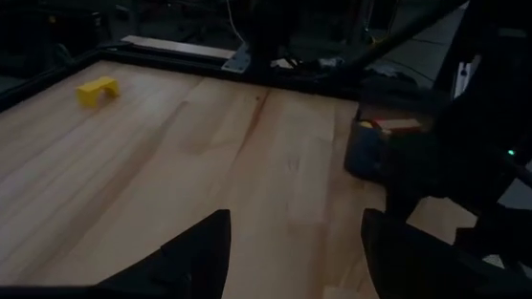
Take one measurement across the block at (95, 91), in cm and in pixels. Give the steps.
True size ≈ 7.2 cm
Opposite edges: (78, 100), (116, 82)
Apparent size = sqrt((116 - 78)^2 + (100 - 82)^2) = 42 px
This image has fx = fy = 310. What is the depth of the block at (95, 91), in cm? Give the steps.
Distance from the camera = focal length * true size / apparent size = 310 * 7.2 / 42 = 53.1 cm
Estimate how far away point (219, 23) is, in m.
3.28
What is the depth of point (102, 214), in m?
0.35
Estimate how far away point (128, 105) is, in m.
0.55
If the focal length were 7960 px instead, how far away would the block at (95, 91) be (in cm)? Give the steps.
Distance from the camera = focal length * true size / apparent size = 7960 * 7.2 / 42 = 1364.6 cm
